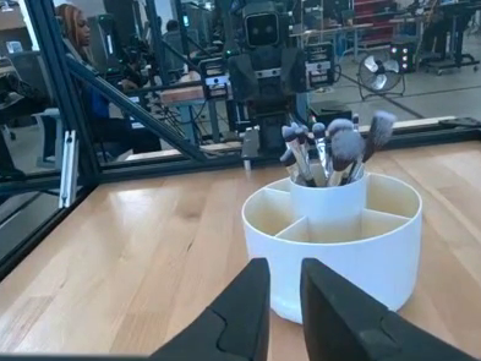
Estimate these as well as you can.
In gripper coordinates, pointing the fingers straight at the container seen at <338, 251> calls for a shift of 56 mm right and 64 mm down.
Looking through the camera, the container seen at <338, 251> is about 282 mm away.
